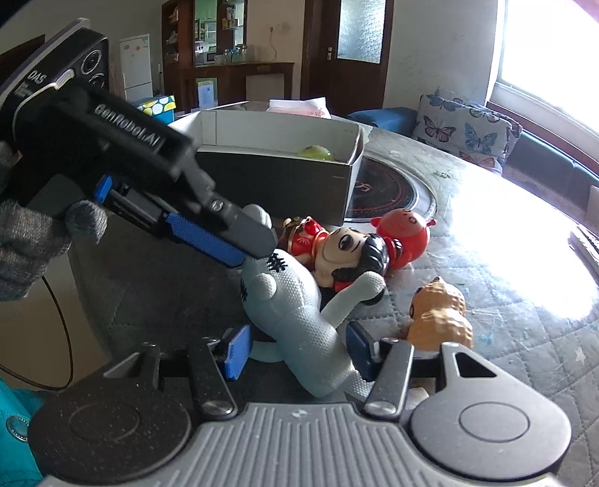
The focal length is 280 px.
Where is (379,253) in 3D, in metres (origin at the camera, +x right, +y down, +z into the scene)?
(0.055, -0.003, 0.186)

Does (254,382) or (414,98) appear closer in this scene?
(254,382)

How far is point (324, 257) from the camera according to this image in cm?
19.2

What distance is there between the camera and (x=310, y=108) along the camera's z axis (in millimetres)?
478

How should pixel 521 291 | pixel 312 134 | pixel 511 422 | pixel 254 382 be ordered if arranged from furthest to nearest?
1. pixel 312 134
2. pixel 521 291
3. pixel 254 382
4. pixel 511 422

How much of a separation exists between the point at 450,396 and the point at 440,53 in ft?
7.286

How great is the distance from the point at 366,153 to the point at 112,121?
466mm

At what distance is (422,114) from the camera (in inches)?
56.56

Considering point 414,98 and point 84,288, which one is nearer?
point 84,288

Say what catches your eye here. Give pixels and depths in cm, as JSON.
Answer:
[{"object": "cardboard box", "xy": [277, 180], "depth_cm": 27.1}, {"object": "plush rabbit", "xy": [295, 311], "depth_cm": 16.0}, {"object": "quilted table cover", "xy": [486, 299], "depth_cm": 22.3}]

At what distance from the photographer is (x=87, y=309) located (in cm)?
19.3

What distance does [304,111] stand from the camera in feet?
1.557

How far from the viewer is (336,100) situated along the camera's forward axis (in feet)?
7.640

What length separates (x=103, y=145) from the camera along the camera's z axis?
9.1 centimetres

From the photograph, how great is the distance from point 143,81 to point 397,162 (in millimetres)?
4504

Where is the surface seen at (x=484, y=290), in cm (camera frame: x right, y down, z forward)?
(18.5, 3.1, 23.2)

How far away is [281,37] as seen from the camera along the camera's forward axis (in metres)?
2.104

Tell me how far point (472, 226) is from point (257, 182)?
279mm
